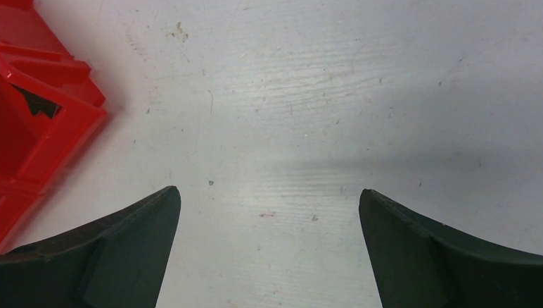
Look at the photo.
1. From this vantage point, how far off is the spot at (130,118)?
I'd say 283 mm.
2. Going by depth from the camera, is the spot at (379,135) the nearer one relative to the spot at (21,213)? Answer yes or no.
Yes
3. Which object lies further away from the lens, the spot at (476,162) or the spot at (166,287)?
I'd go with the spot at (166,287).
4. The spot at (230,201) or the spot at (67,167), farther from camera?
The spot at (67,167), by depth.
